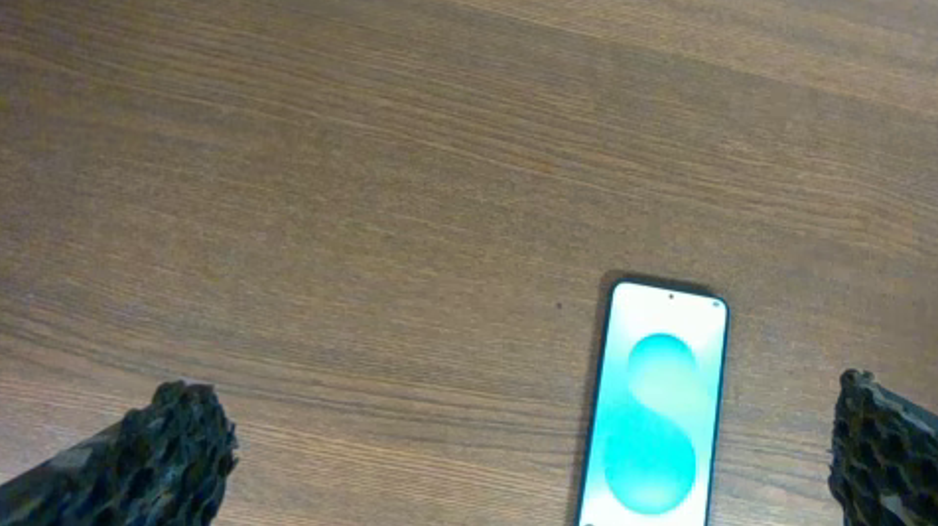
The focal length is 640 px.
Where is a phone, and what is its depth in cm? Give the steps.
Location: (659, 377)
Opposite edges: (596, 410), (716, 423)
Size in pixels = √((716 - 596)² + (423 - 410)²) = 121 px
Real size ≈ 7.3 cm
Distance from the camera = focal length · real size / size in pixels = 640 · 7.3 / 121 = 38.6 cm
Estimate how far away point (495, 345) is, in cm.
38.4
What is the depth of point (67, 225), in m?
0.370
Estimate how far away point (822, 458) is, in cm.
39.2
